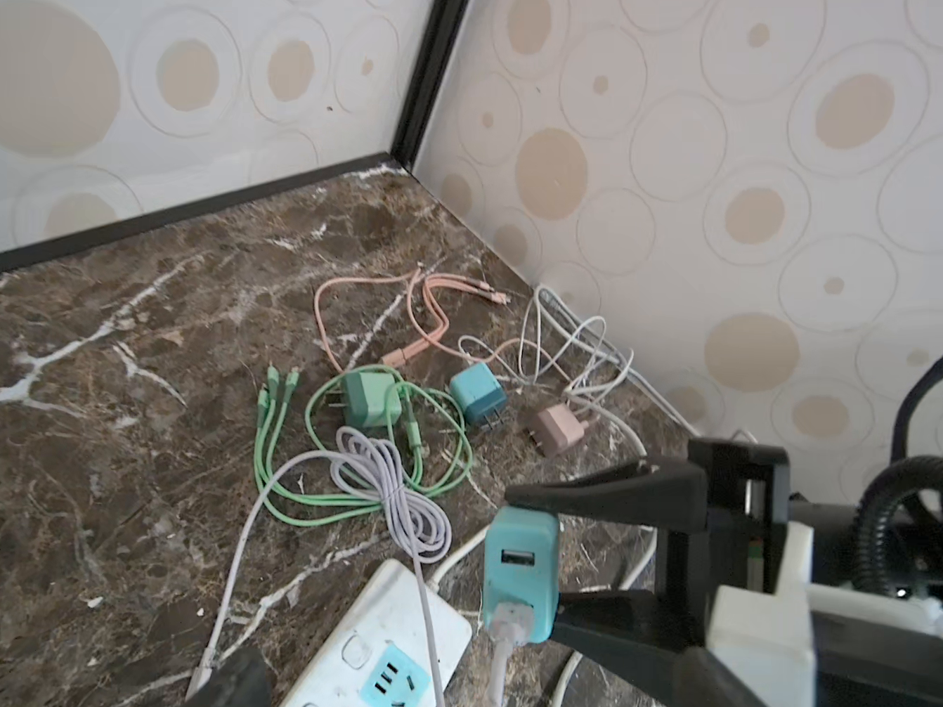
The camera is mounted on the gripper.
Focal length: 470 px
Quick check: if the gripper pushes 1.4 in straight ahead, do the fingertips go beyond the plug at (523, 533)? (yes/no) Answer: No.
Which way along the left-right axis of the frame is the hand from the plug at (523, 533)? Answer: Left.
